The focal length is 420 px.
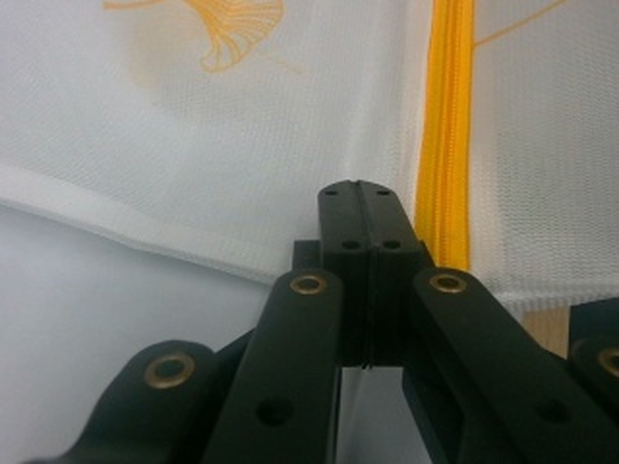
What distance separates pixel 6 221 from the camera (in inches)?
4.51

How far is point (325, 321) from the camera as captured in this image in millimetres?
64

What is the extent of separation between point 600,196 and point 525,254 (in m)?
0.028

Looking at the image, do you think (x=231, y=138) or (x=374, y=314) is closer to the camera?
(x=374, y=314)

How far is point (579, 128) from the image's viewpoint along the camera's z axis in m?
0.111

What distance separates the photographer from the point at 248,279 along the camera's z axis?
10.5 centimetres

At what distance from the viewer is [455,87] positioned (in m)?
0.113

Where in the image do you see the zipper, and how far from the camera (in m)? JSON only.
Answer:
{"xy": [447, 116], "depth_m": 0.107}

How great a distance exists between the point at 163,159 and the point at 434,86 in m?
0.077

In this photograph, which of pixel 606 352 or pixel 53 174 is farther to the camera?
pixel 53 174

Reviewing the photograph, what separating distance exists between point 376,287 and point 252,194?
4.2 cm

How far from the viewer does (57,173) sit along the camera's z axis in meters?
0.113

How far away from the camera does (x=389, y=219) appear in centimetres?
8.7

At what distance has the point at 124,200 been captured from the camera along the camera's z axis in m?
0.110

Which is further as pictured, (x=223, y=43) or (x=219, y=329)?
(x=223, y=43)

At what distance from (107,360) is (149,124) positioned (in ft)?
0.206

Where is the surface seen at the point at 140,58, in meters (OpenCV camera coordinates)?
(-0.049, -0.050, 0.123)

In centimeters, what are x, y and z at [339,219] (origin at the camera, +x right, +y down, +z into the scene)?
(0.6, -0.3, 8.7)
